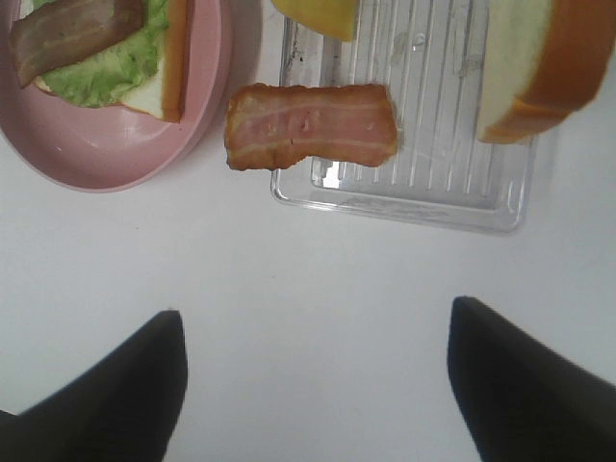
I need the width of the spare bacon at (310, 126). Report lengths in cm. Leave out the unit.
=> 4.1
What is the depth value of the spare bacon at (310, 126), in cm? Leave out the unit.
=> 28.8
